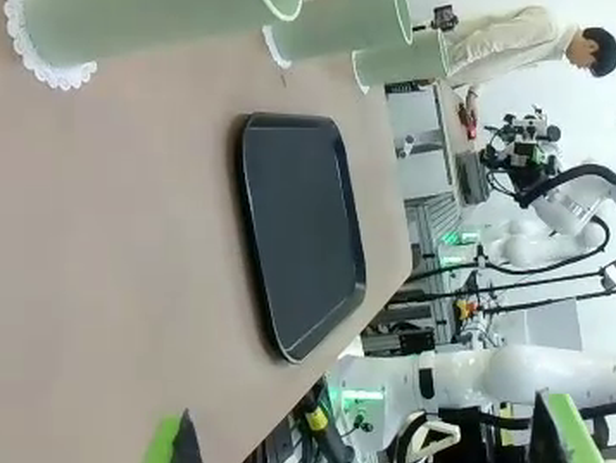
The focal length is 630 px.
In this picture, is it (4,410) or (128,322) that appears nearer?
(4,410)

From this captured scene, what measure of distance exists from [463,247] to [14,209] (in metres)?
2.449

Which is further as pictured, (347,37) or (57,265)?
(347,37)

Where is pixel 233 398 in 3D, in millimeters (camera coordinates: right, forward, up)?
(-66, 534, -145)

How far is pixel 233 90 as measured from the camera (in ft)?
2.006

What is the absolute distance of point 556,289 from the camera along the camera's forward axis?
273.4 centimetres

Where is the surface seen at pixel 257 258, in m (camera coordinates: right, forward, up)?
(-0.047, 0.589, -0.025)

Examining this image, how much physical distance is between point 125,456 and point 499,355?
0.812m

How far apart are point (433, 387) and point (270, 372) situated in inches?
22.26

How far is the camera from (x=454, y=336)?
270.5 centimetres

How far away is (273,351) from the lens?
62.1cm

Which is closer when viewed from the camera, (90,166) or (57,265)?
(57,265)

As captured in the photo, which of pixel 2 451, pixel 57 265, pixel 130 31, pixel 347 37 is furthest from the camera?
pixel 347 37

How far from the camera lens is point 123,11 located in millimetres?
315

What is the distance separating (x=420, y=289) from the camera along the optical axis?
2.519m

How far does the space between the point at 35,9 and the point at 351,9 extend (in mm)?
420

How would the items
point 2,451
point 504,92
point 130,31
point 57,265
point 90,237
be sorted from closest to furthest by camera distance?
point 2,451
point 130,31
point 57,265
point 90,237
point 504,92

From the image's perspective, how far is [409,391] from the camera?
3.628ft

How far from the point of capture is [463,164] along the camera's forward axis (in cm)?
249.6

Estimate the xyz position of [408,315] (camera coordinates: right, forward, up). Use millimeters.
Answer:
(421, 2622, -358)

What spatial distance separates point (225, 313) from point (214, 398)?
0.254 feet

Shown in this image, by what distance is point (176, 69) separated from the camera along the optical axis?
20.16 inches

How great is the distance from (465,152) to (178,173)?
220.8cm
